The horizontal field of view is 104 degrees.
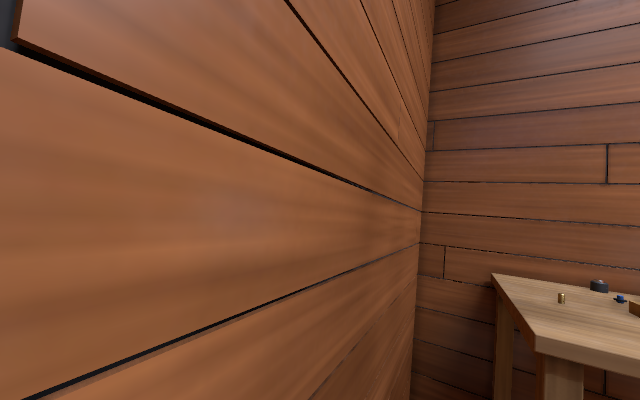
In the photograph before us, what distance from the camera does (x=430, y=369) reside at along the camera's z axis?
1.074m

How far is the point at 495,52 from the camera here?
3.506ft

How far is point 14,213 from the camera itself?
0.097 m

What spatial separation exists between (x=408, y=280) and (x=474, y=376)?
0.500m

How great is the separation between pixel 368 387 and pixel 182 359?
1.683ft

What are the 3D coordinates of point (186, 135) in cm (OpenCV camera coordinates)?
(-8.2, -4.0, 15.5)

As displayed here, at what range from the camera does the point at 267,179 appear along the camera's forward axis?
0.223m

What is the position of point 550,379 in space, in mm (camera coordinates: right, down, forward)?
(391, 304, 429)

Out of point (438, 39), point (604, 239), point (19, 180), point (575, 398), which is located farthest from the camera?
point (438, 39)

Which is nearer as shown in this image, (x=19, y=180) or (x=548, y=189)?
(x=19, y=180)

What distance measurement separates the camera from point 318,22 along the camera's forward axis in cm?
28.4

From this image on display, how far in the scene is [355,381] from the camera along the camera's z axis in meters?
0.459

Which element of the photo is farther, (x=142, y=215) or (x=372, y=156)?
(x=372, y=156)

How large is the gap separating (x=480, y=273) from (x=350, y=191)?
0.923 meters

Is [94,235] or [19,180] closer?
[19,180]

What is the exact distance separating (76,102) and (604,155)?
134.7 cm

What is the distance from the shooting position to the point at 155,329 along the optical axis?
0.145 metres

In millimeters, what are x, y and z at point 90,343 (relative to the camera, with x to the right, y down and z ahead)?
(-108, 68, 119)

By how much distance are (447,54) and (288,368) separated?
4.511ft

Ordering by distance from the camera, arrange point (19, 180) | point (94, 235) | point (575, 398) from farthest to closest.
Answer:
1. point (575, 398)
2. point (94, 235)
3. point (19, 180)

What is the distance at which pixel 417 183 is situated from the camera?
3.282ft

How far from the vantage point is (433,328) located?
108.3 cm

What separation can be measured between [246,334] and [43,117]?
18.7 centimetres
